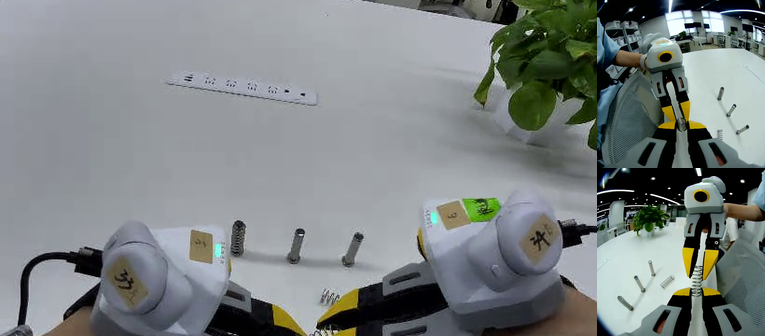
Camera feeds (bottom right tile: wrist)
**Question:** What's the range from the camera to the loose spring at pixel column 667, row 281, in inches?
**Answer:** 8.9 inches

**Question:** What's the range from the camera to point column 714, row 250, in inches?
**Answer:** 4.1 inches

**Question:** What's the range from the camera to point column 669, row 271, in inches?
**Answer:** 10.7 inches

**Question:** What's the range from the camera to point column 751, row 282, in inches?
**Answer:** 4.7 inches

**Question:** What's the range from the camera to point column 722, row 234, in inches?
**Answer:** 4.2 inches

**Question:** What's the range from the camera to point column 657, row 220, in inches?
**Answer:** 22.7 inches

